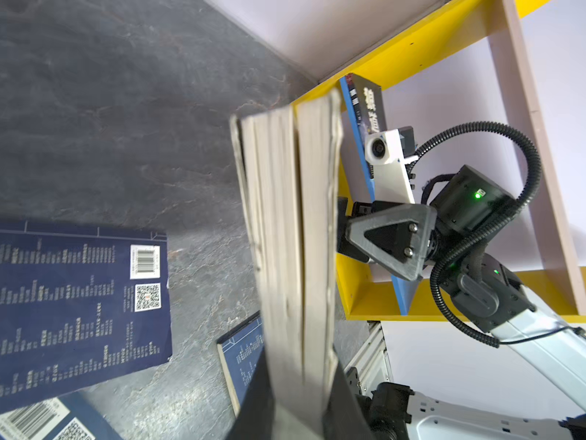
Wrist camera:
[request] Estimate how far the point at (121, 421) lies from the point at (518, 406) in the physical scene. I need it in centimetres.
[reply] 86.2 cm
[request] Say which is more distant from the camera: the point at (121, 421) or the point at (354, 44).
[reply] the point at (354, 44)
[request] depth from camera for the point at (407, 40)
I need it in centimetres.
[reply] 44.9 cm
